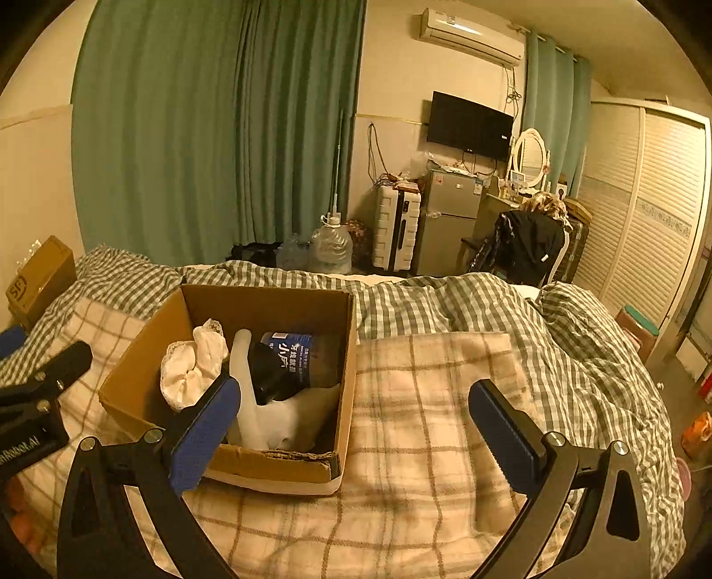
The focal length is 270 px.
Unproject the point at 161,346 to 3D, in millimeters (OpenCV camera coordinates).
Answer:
(-217, 54, 250)

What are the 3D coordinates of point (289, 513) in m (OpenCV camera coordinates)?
(-0.061, 0.198, 0.191)

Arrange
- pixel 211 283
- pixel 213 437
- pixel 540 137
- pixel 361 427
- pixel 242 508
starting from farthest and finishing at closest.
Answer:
1. pixel 540 137
2. pixel 211 283
3. pixel 361 427
4. pixel 242 508
5. pixel 213 437

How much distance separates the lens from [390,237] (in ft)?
6.006

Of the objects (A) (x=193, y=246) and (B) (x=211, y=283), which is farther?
(A) (x=193, y=246)

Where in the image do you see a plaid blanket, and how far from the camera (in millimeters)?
(436,401), 284 millimeters

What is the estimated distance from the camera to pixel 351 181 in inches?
79.91

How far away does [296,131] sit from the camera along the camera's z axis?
1773 mm

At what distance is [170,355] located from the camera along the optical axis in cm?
23.2

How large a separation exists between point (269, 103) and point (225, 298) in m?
1.983

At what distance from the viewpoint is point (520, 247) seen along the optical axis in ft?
3.704

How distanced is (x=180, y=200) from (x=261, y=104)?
102.5cm

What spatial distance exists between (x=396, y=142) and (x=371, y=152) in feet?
0.700

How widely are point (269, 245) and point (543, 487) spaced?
92.72 inches

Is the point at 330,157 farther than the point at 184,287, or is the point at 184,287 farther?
the point at 330,157

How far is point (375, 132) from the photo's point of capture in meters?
1.823

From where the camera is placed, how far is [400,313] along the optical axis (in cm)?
40.4

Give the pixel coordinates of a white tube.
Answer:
[243,369]

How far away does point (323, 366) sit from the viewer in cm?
28.5
